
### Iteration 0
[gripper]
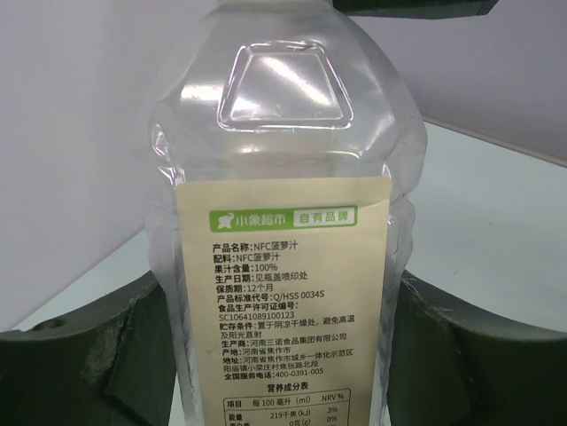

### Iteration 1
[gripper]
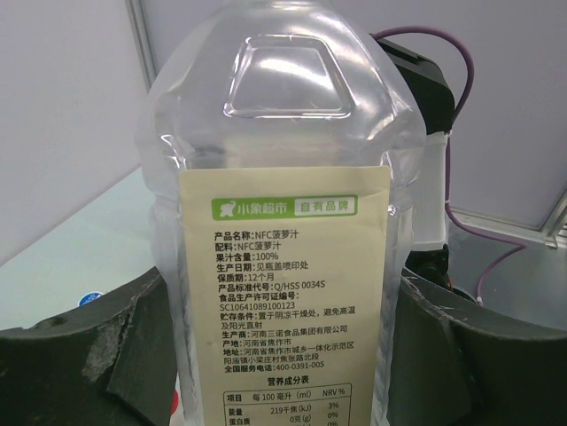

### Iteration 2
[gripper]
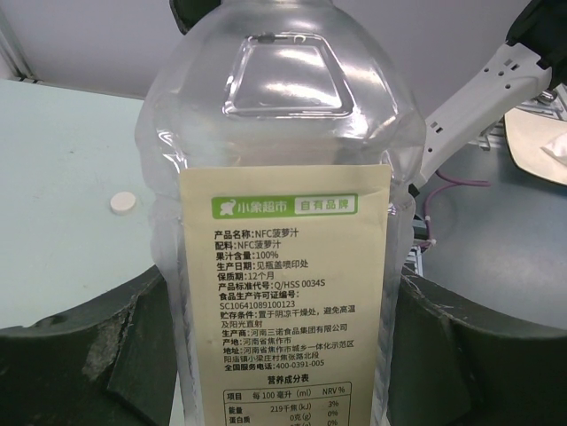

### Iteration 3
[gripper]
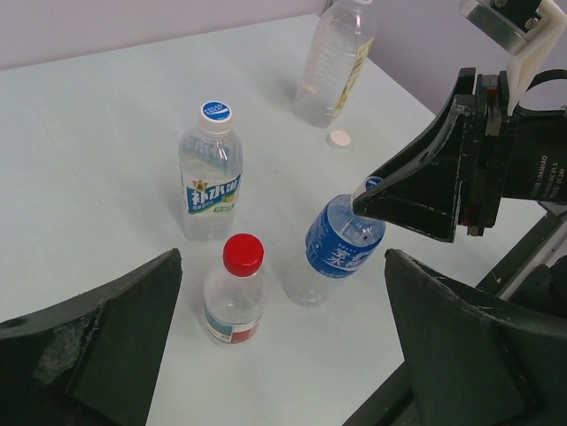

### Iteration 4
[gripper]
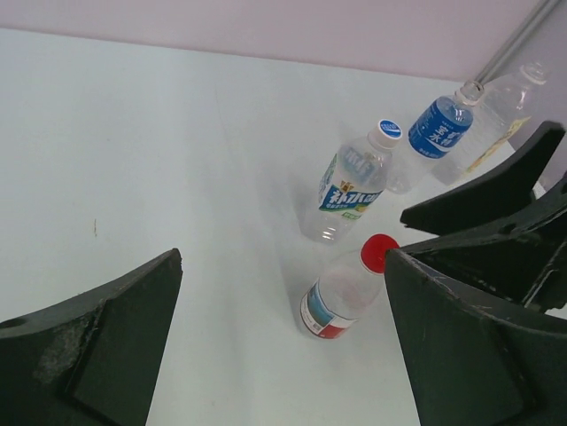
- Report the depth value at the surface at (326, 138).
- 62.4 centimetres.
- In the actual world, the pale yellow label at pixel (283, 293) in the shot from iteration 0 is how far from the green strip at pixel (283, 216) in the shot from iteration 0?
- 2.1 centimetres.
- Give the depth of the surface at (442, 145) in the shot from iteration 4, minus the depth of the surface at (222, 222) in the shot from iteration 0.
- 41.2 centimetres.
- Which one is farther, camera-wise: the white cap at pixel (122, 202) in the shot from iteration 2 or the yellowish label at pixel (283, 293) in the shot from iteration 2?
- The white cap.
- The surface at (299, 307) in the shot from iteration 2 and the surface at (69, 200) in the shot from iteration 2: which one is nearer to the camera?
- The surface at (299, 307) in the shot from iteration 2.
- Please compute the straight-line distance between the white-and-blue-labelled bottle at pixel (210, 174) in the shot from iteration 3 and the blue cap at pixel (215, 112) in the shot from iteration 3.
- 6.2 centimetres.
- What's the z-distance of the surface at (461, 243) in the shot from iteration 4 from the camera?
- 20.5 centimetres.
